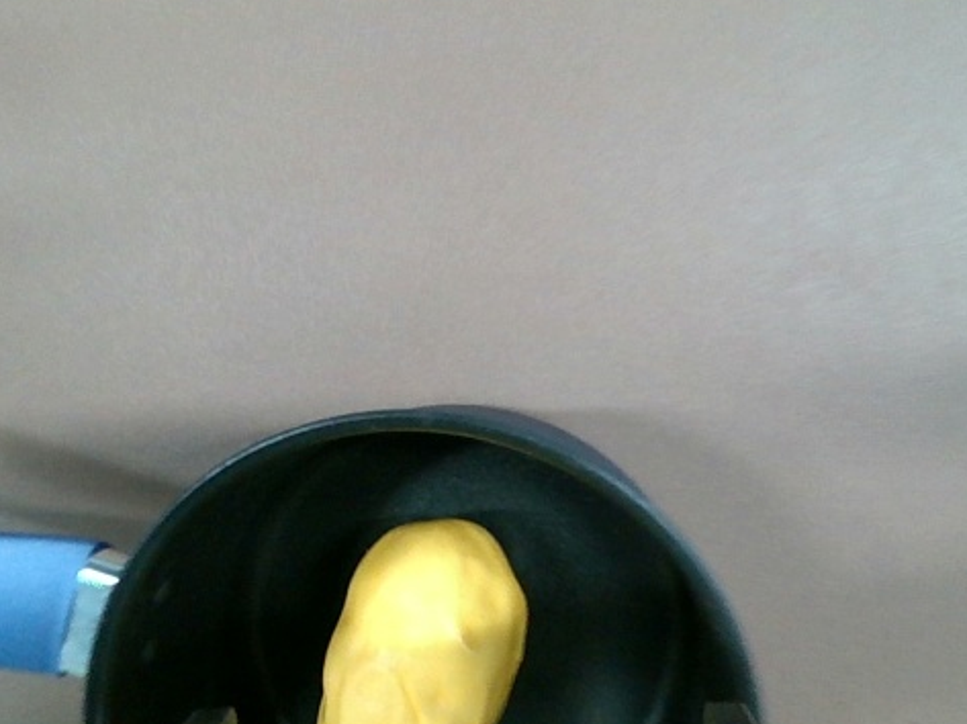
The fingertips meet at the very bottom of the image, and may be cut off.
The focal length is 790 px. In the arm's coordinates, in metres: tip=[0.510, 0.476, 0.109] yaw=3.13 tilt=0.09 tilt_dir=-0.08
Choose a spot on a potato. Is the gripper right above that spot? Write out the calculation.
Potato: pixel (426, 647)
Spot straight below the gripper: (507, 609)
Offset right in the image ≈ -0.020 m
Offset up in the image ≈ -0.006 m
Image right, in the arm's axes = (cos(yaw), sin(yaw)) = (cos(3.13), sin(3.13)) = (-1.000, 0.012)
Image up, in the arm's axes = (-sin(yaw), cos(yaw)) = (-0.012, -1.000)
Move = offset right · image right + offset up · image up = -0.020 · (-1.000, 0.012) + (-0.006) · (-0.012, -1.000) = (0.020, 0.006) m
Target = tip + move = (0.510, 0.476) + (0.020, 0.006) = (0.530, 0.482) m
Distance to move = √(0.020² + 0.006²) = 0.021 m
Lined up (within 0.02 m)? 0.021 ≥ 0.02, so no
